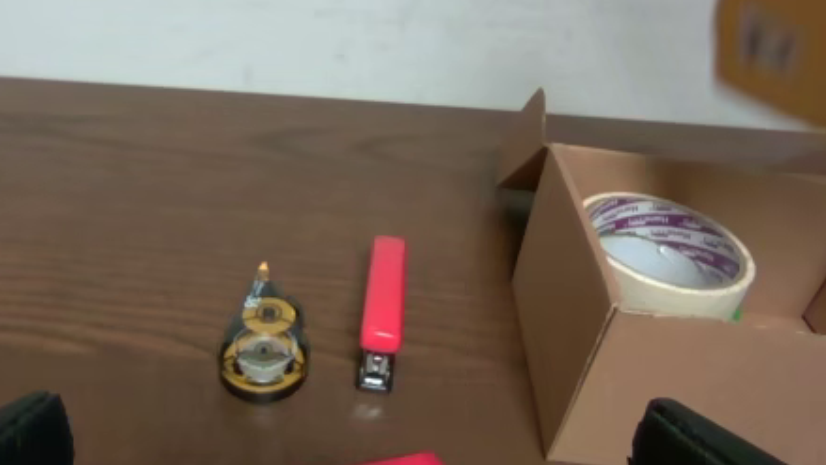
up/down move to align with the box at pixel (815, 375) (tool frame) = down by 0.088 m
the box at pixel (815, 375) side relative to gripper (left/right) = right
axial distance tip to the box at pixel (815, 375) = 0.114 m
